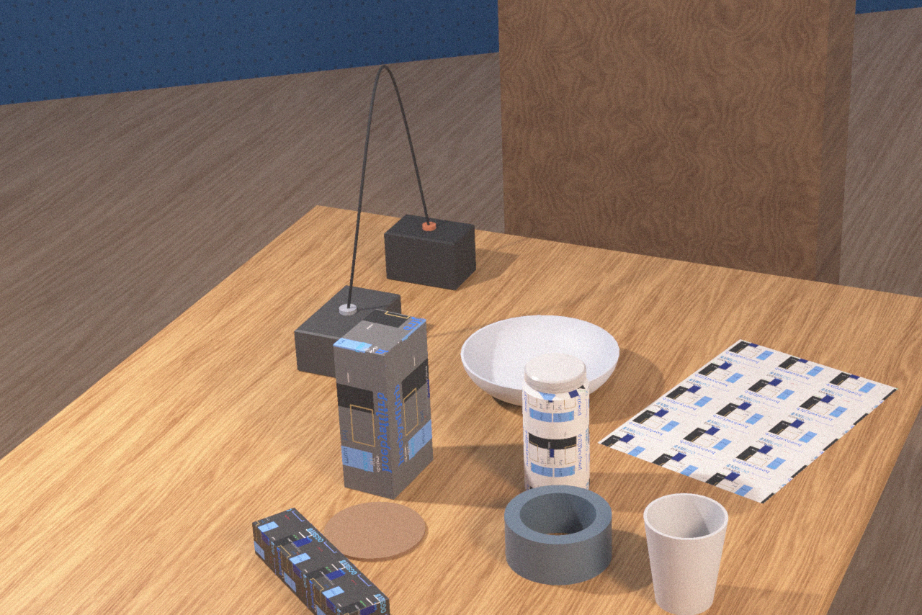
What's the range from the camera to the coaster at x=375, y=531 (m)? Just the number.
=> 1.9
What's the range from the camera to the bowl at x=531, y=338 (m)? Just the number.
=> 2.2
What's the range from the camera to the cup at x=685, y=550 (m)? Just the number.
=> 1.7
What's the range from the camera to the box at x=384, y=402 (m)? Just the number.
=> 1.9
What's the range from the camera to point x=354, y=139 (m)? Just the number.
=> 4.6
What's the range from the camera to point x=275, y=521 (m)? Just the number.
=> 1.9
